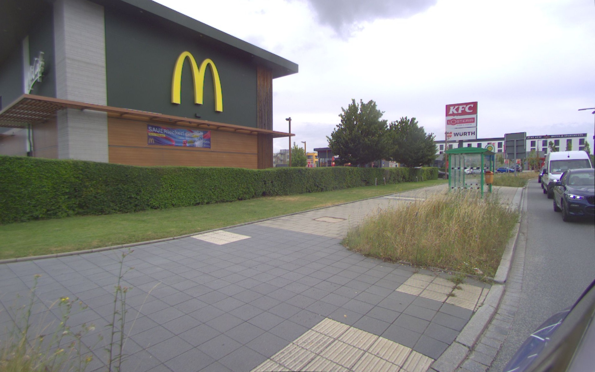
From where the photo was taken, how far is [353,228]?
6.96 meters

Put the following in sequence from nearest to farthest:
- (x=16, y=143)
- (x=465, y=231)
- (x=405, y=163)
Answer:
(x=465, y=231) < (x=16, y=143) < (x=405, y=163)

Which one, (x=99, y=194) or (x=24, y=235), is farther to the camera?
(x=99, y=194)

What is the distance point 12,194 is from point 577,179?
58.8 feet

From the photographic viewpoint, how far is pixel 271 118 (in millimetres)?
23319

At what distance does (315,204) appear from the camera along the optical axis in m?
11.9

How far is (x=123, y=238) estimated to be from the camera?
6244 millimetres

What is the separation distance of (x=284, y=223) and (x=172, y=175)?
4.95 m

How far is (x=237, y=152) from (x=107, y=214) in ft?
39.5

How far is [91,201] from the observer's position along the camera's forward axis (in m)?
9.18

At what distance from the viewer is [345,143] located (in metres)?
22.8

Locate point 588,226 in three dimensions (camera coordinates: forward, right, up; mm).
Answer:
(8839, 8460, -1226)

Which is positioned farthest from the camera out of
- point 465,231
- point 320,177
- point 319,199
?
point 320,177

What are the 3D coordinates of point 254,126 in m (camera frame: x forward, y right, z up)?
(22.10, -2.78, 3.87)

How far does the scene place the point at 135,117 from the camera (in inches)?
616

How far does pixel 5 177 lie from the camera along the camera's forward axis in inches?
307

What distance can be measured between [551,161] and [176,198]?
20844 millimetres

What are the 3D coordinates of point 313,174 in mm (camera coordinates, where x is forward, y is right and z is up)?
(17260, 1117, 423)

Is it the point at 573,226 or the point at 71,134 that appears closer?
the point at 573,226

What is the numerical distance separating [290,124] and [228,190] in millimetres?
15308

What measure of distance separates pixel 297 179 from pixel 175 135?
7336 mm

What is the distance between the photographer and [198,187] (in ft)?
38.2

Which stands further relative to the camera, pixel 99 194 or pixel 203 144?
pixel 203 144
